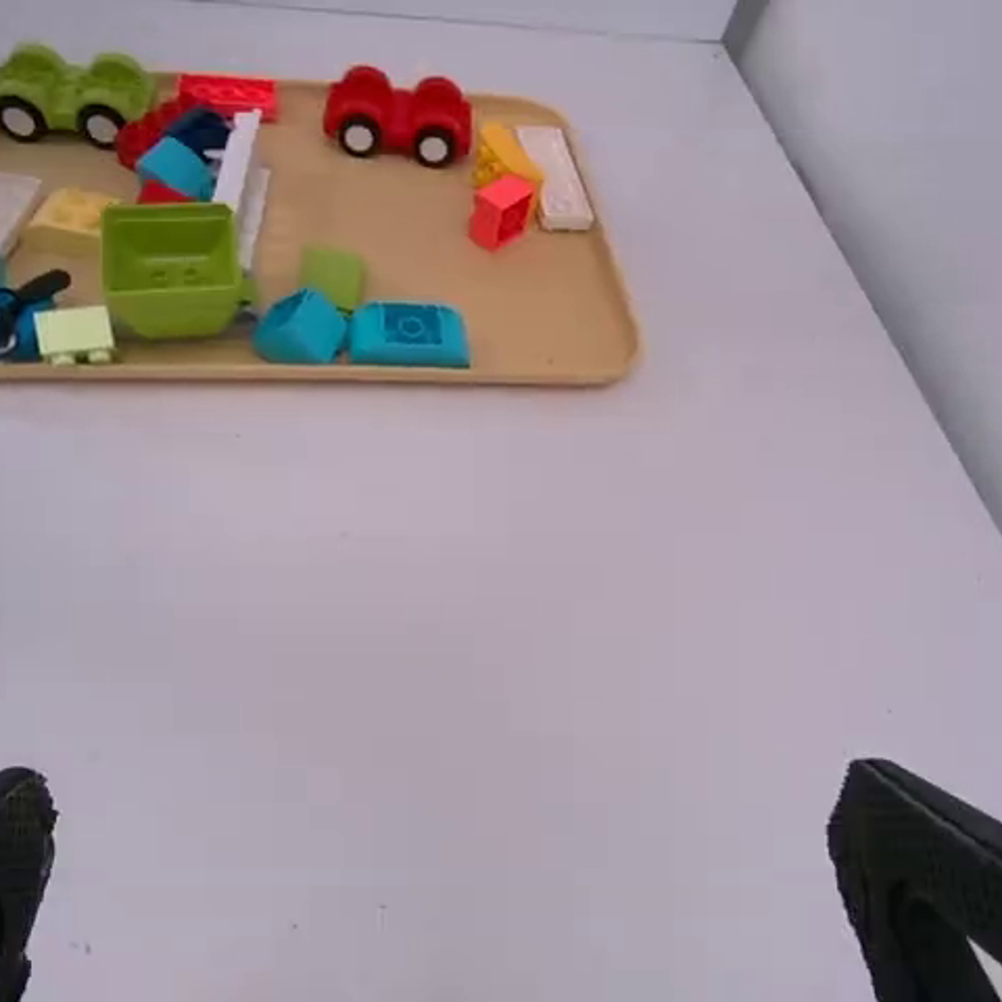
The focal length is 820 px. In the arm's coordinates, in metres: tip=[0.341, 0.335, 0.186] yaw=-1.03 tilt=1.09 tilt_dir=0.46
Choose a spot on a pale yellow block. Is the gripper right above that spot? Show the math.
Pale yellow block: pixel (67, 224)
Going straight down, the gripper lands at: (352, 1000)
Error right in the image ≈ -0.177 m
Error up in the image ≈ 0.351 m
Image right, in the arm's axes = (cos(yaw), sin(yaw)) = (cos(-1.03), sin(-1.03)) = (0.515, -0.857)
Image up, in the arm's axes = (-sin(yaw), cos(yaw)) = (0.857, 0.515)
Move = error right * image right + error up * image up = -0.177 * (0.515, -0.857) + 0.351 * (0.857, 0.515) = (0.210, 0.332) m
New position = tip + move = (0.341, 0.335) + (0.210, 0.332) = (0.551, 0.667) m
Length of the move = sqrt(0.210^2 + 0.332^2) = 0.393 m
Lined up (within 0.02 m)? 0.393 >= 0.02, so no
